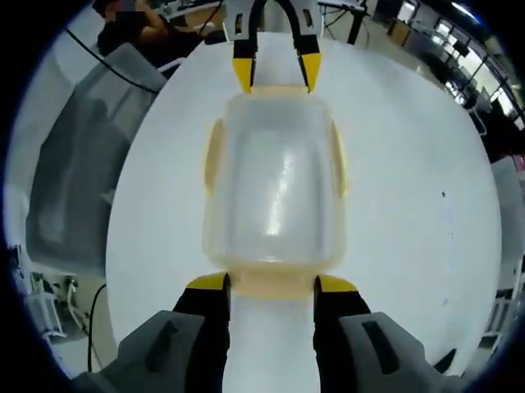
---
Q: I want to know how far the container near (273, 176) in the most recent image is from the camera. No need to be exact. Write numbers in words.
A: two hundred two millimetres
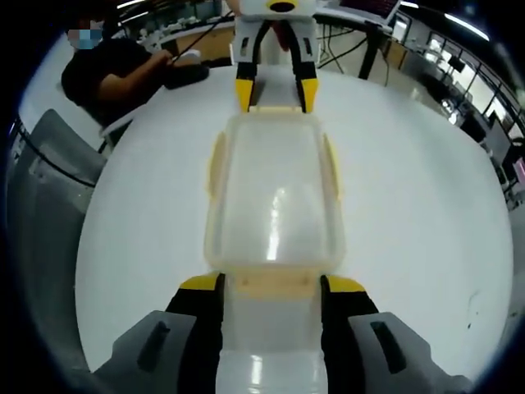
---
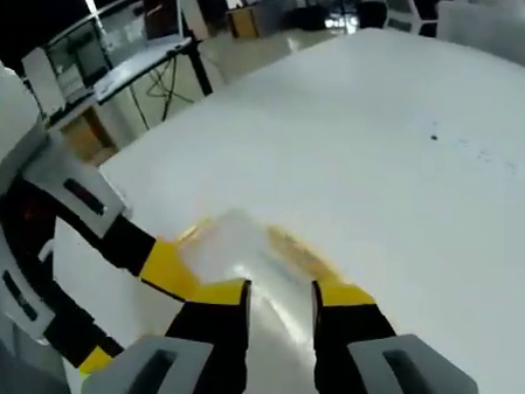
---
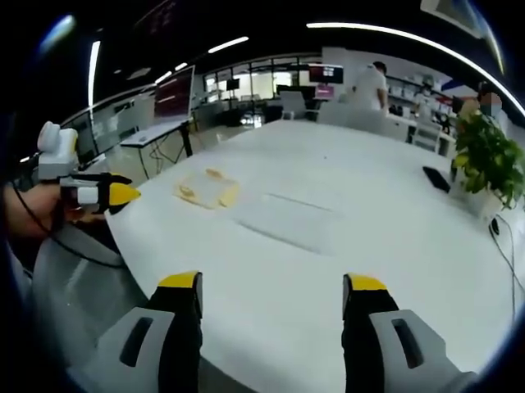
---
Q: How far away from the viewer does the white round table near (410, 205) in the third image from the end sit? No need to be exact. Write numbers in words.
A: one hundred forty-seven millimetres
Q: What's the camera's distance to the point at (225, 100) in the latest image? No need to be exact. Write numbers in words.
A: four thousand five hundred forty-two millimetres
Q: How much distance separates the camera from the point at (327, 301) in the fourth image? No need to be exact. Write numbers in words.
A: one hundred eighty-eight millimetres
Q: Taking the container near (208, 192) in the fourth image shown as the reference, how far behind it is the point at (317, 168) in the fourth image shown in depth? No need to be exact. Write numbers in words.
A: seventy-three millimetres
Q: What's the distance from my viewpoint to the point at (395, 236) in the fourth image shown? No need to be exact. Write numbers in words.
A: two hundred sixty millimetres
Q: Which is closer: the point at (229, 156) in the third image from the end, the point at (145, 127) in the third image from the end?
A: the point at (229, 156) in the third image from the end
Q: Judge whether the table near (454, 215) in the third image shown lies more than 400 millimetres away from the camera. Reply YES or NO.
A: NO
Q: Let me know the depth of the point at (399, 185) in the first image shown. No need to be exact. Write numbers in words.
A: two hundred six millimetres
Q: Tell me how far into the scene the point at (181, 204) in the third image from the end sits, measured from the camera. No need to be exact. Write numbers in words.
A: one hundred forty-eight millimetres
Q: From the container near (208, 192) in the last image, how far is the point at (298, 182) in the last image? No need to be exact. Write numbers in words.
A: two hundred twenty-four millimetres
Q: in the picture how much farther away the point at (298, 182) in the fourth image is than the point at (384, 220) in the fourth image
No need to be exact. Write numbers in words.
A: one hundred twenty-eight millimetres
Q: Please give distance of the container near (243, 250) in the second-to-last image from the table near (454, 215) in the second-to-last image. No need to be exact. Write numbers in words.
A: two hundred twenty-three millimetres
